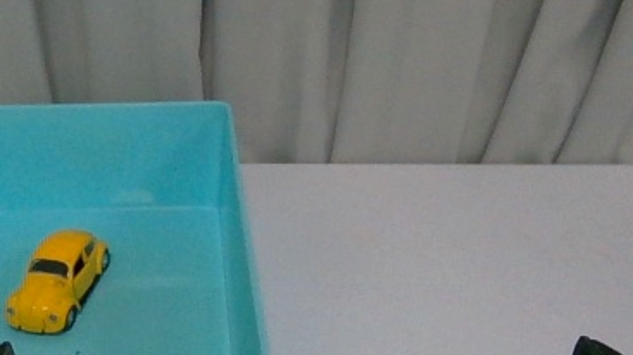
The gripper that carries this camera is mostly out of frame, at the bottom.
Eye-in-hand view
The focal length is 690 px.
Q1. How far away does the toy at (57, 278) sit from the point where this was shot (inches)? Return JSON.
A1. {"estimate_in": 18.0}

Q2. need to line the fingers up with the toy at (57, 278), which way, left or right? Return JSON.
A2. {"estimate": "left"}

